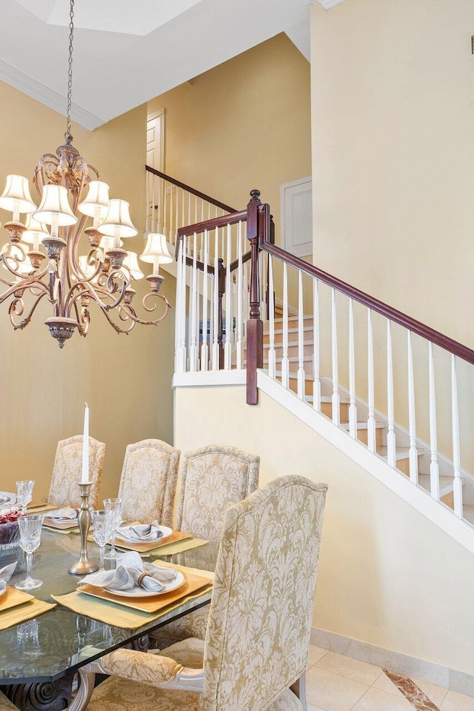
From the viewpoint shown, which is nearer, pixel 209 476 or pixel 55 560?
pixel 55 560

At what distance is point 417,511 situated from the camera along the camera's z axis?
2.35 m

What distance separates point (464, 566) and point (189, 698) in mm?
1484

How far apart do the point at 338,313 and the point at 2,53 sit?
3497mm

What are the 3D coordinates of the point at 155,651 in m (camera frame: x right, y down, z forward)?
(-0.27, 0.97, 1.58)

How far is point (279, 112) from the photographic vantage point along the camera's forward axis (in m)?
6.27

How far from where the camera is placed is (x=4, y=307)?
4.01 meters

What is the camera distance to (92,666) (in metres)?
1.22

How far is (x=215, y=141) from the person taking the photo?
6785mm

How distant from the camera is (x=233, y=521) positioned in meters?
1.08

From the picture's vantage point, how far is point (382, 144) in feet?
12.1

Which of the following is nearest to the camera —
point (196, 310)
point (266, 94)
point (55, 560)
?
point (55, 560)

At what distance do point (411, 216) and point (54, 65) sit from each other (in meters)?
3.28

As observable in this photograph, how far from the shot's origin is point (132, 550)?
1938 mm

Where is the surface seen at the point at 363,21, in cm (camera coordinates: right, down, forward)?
(100, -265, 384)

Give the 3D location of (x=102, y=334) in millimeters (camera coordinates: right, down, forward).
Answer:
(-1368, -215, 4918)

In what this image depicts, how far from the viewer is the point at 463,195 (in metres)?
3.29

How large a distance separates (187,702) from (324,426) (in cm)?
162

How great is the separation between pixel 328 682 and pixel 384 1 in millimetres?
4575

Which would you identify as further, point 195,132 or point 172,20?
point 195,132

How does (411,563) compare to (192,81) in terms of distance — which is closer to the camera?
(411,563)

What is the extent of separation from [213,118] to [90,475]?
18.7ft

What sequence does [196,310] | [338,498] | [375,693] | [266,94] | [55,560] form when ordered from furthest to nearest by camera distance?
[266,94]
[196,310]
[338,498]
[375,693]
[55,560]
